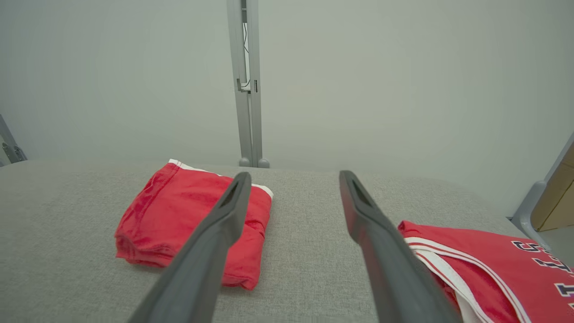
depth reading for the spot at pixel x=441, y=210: 36 cm
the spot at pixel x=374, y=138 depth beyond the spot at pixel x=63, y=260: 45 cm
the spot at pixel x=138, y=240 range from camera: 21 cm
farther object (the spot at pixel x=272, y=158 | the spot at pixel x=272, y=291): The spot at pixel x=272, y=158
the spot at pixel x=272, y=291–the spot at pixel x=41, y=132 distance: 114 cm
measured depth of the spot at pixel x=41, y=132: 82 cm
